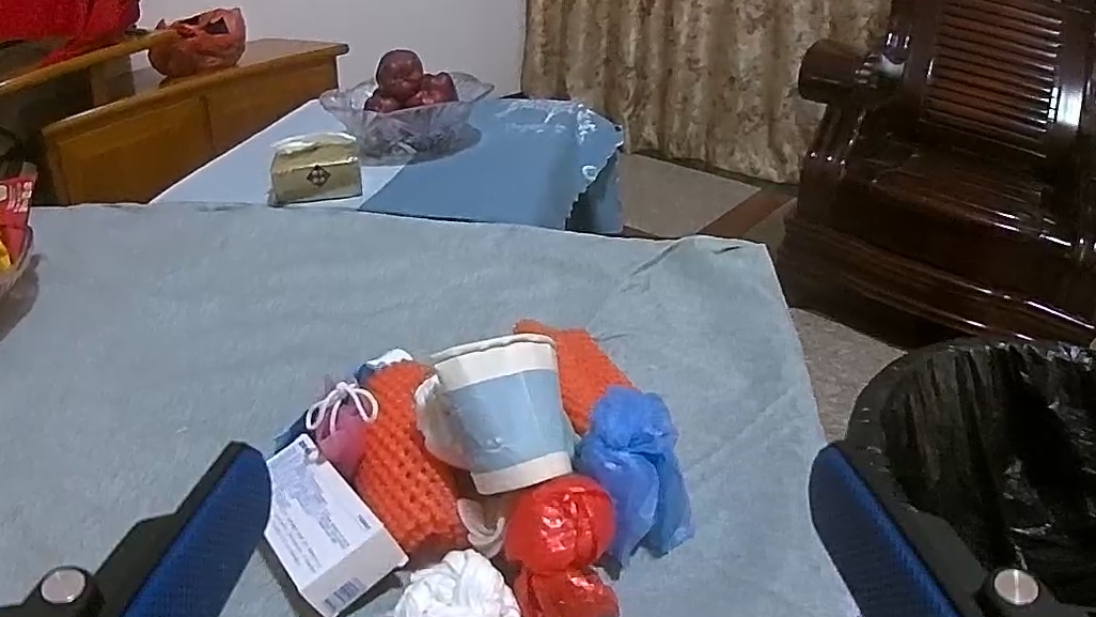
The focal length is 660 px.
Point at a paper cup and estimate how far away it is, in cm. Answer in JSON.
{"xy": [498, 386], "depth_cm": 31.3}
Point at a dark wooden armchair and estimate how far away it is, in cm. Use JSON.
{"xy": [967, 193], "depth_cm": 127.3}
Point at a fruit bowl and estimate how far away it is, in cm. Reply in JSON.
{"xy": [433, 125], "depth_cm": 91.2}
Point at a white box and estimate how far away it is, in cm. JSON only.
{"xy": [326, 540], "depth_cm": 29.2}
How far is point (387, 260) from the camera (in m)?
0.648
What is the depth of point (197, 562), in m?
0.080
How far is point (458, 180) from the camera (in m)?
0.860
